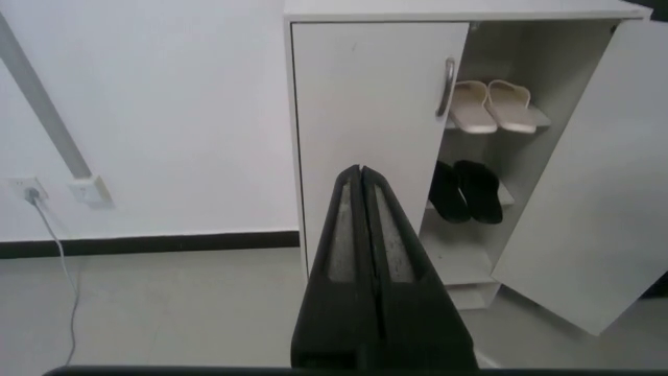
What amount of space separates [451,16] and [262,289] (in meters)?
0.840

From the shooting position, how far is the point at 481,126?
0.587 m

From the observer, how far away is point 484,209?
2.447ft

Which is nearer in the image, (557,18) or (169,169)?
(557,18)

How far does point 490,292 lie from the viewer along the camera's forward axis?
91.7 cm

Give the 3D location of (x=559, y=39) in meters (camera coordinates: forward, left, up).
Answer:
(0.620, -0.418, 0.283)

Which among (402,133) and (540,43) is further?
(540,43)

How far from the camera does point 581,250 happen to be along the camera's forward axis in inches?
26.87

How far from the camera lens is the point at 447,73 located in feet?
1.624

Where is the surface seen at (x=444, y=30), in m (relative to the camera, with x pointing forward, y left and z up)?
(0.458, -0.151, 0.219)

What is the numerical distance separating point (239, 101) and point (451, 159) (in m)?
0.570

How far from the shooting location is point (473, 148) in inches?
36.39

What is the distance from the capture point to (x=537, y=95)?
2.283ft

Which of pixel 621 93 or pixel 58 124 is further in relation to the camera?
pixel 58 124

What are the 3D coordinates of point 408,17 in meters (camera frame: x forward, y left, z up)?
(0.441, -0.099, 0.229)

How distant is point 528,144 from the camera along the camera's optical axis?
0.722m

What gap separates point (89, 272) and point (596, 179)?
51.79 inches

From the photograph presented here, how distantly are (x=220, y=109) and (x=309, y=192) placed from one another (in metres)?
0.353

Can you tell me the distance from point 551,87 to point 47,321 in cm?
135.1

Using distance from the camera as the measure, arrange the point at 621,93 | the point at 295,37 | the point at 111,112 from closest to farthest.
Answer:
the point at 295,37 < the point at 621,93 < the point at 111,112

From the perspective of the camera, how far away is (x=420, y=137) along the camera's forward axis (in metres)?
0.567

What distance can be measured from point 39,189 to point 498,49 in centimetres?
121.8

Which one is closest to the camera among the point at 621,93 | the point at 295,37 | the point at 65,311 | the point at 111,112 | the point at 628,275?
the point at 295,37
